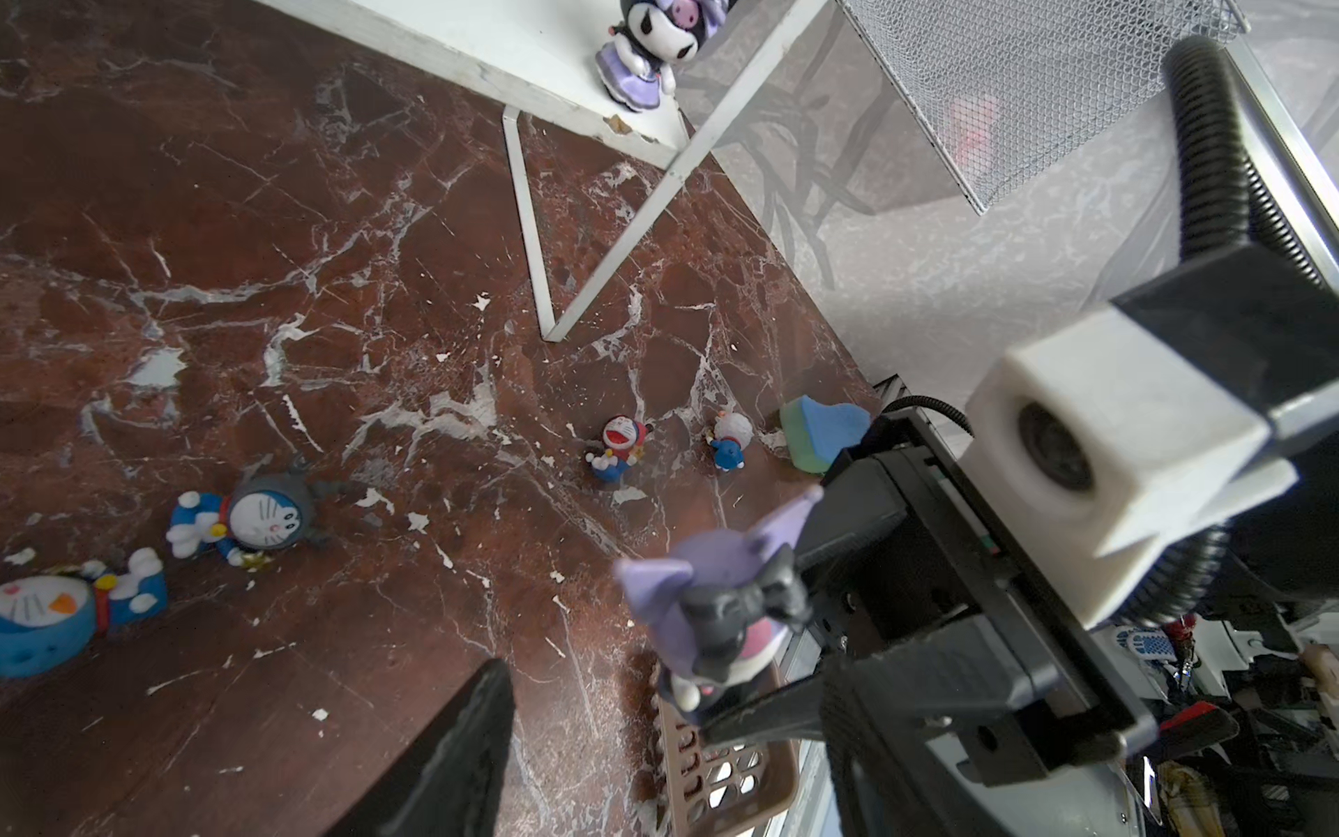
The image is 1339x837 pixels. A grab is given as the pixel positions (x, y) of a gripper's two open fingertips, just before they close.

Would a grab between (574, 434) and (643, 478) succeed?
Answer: Yes

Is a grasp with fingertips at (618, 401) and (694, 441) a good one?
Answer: No

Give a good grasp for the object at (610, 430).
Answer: [[582, 434], [637, 470]]

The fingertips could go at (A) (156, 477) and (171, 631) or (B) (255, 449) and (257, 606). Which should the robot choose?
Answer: B

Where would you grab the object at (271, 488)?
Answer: [[243, 469], [266, 587]]

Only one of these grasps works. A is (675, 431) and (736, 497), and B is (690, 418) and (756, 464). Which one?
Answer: B

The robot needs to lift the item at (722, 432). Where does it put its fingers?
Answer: [[698, 422], [748, 461]]

